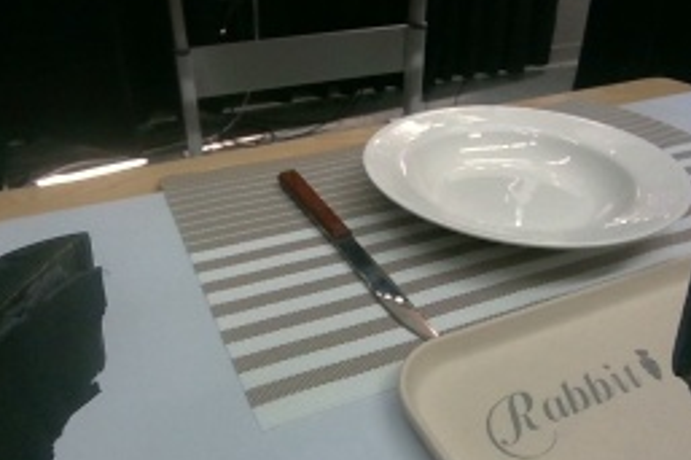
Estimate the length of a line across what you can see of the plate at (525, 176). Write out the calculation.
Real size ≈ 20.5 cm
Edges: (364, 156), (689, 197)
Apparent size = √((689 - 364)² + (197 - 156)²) = 328 px
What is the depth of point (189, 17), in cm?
188.0
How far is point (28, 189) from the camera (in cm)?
48.6
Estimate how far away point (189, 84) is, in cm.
171.2
